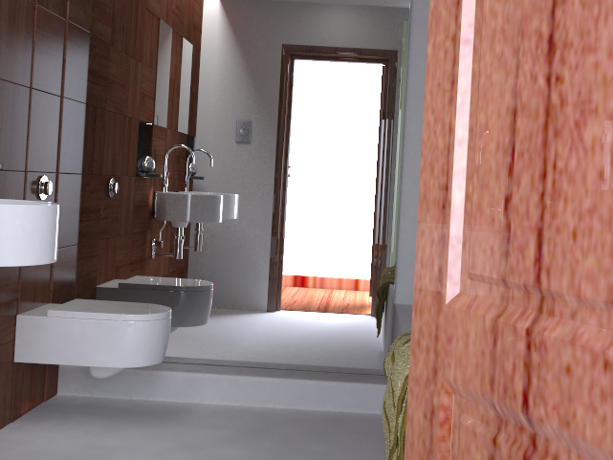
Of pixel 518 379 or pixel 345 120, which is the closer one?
pixel 518 379

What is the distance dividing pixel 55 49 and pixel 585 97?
3008mm

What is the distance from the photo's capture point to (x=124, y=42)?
384 cm

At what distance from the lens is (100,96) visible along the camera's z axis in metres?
3.86

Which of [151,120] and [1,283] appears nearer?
[1,283]

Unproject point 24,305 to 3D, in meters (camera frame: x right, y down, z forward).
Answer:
(-1.08, 0.29, 3.35)

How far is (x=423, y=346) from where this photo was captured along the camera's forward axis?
1.09 m

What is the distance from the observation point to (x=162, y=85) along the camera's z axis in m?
3.83

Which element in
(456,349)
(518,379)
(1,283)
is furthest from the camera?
(1,283)

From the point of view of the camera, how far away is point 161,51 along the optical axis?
383 cm

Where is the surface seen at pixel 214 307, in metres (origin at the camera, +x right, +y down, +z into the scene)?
(-0.41, 0.35, 3.87)

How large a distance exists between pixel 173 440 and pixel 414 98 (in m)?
1.77

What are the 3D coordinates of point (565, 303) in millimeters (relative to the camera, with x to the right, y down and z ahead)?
(260, 74, 843)

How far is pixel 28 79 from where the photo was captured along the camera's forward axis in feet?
10.6

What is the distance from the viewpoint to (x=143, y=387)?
3.74 m

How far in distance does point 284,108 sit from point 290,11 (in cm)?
44

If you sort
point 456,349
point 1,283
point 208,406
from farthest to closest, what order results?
point 208,406
point 1,283
point 456,349

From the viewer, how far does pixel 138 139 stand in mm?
3854

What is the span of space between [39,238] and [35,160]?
1.05 m

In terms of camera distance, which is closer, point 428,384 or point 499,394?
point 499,394

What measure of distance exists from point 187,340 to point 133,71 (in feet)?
4.07

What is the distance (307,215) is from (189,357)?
83cm

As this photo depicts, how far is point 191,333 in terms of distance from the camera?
3880 mm
